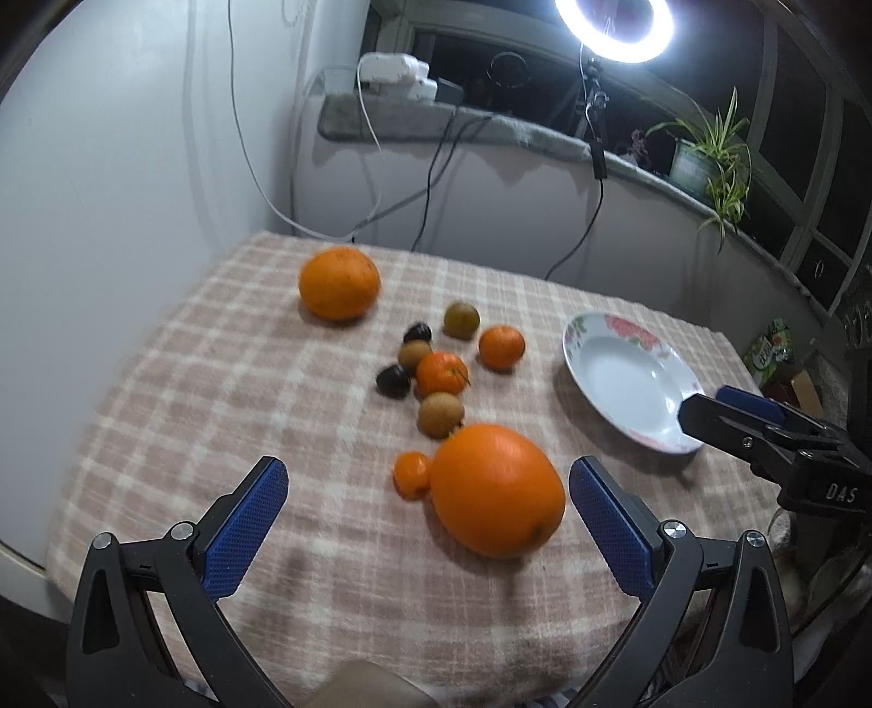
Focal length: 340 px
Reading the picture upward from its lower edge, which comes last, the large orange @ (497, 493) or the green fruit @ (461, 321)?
the green fruit
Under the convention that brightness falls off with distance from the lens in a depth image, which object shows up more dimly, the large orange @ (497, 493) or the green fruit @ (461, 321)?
the green fruit
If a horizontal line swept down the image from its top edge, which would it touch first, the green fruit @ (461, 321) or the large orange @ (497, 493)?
the green fruit
